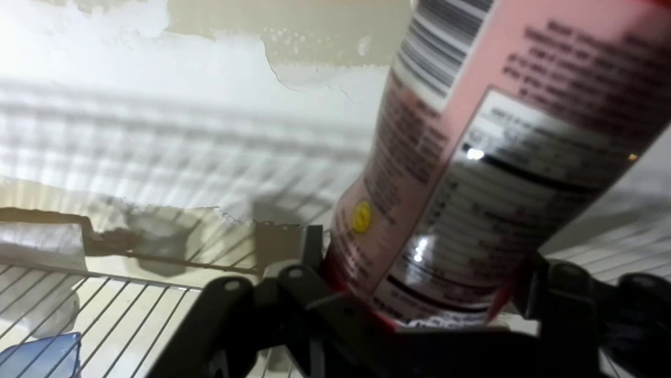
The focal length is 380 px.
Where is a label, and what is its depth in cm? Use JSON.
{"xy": [525, 112], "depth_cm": 8.1}
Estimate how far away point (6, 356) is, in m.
0.38
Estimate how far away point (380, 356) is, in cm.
7.6
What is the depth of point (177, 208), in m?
0.46
